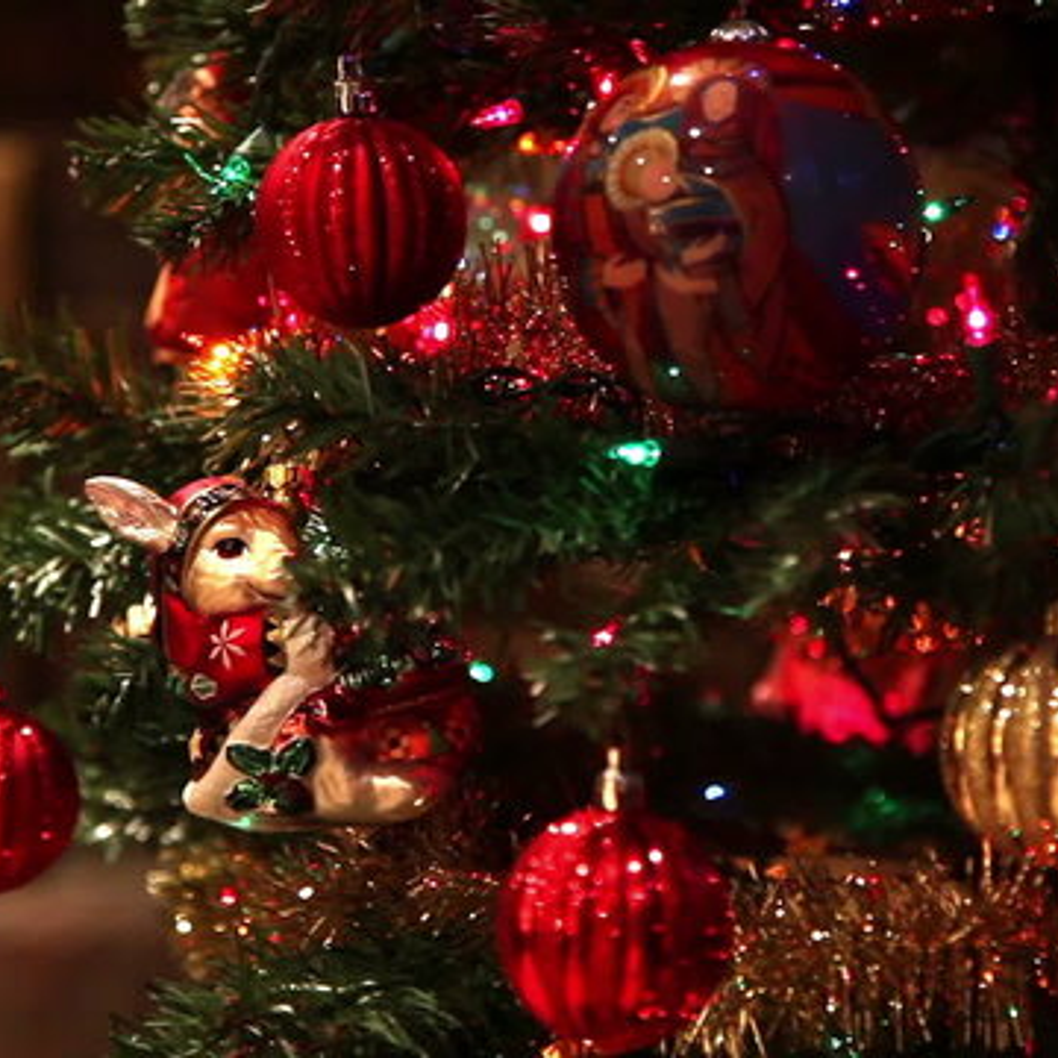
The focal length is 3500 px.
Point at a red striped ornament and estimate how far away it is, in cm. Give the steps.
Pixel: (360, 221)
Edge pixels: (260, 248), (459, 189)
Size in the image = sqrt((459 - 260)**2 + (248 - 189)**2) = 208 px
Physical size ~ 5.8 cm
Depth = focal length * physical size / size in the image = 3500 * 5.8 / 208 = 97.6 cm
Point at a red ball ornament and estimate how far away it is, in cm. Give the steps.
Pixel: (739, 227)
Edge pixels: (692, 48), (786, 409)
Size in the image = sqrt((786 - 692)**2 + (409 - 48)**2) = 373 px
Physical size ~ 9.7 cm
Depth = focal length * physical size / size in the image = 3500 * 9.7 / 373 = 91.0 cm
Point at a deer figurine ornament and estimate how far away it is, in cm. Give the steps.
Pixel: (277, 674)
Edge pixels: (116, 477), (398, 821)
Size in the image = sqrt((398 - 116)**2 + (821 - 477)**2) = 445 px
Physical size ~ 12.8 cm
Depth = focal length * physical size / size in the image = 3500 * 12.8 / 445 = 100.7 cm
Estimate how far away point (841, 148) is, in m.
0.910
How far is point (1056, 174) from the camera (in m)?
1.143
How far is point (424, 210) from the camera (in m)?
0.977
